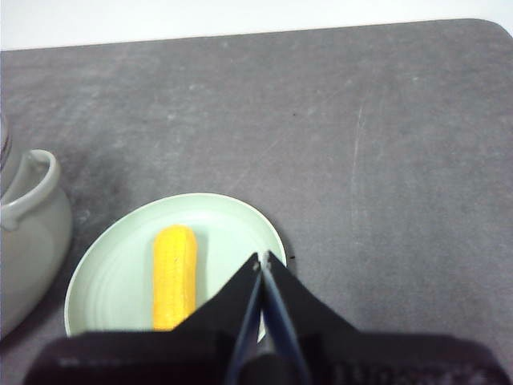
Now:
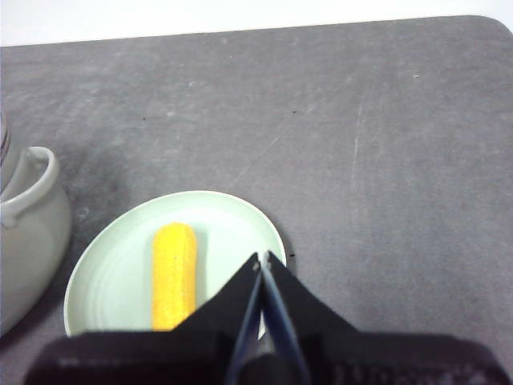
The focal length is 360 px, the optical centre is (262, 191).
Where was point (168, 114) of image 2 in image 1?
[169, 117]
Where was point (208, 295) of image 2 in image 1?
[207, 296]
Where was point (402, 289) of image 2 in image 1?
[403, 291]
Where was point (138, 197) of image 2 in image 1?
[138, 200]
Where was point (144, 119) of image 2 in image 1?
[145, 122]
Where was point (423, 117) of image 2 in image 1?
[423, 119]
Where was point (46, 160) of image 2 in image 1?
[47, 163]
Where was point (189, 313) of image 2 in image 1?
[189, 313]
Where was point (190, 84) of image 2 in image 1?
[190, 87]
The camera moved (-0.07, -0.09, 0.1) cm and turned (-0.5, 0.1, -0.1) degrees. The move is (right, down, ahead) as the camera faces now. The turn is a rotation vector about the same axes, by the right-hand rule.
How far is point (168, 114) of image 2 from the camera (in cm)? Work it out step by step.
Same point in image 1: (169, 117)
Lens distortion: small
Without the rotation = (169, 117) rotated by (0.5, -0.1, 0.1) degrees = (168, 114)
Shift in x = 168 - 168 = 0 px, too small to triangulate
Estimated depth ≈ 55.6 cm
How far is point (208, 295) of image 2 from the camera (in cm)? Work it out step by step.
Same point in image 1: (207, 296)
Lens distortion: small
Without the rotation = (207, 296) rotated by (0.5, -0.1, 0.1) degrees = (206, 293)
Shift in x = 206 - 208 = -2 px, too small to triangulate
Estimated depth ≈ 33.7 cm
